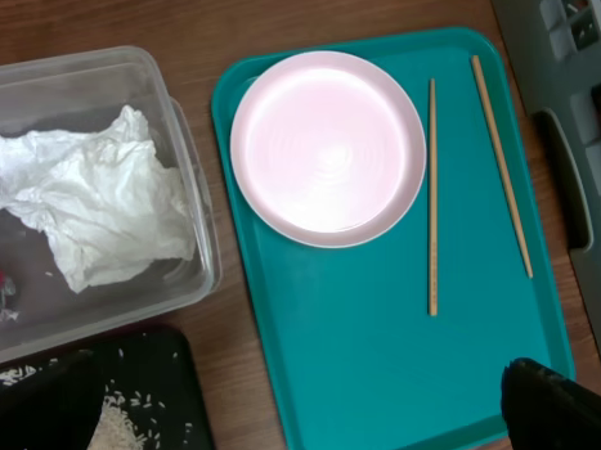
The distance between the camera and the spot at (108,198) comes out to 0.34 metres.
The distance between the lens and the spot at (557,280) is 0.45 metres.
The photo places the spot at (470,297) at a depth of 0.43 metres.
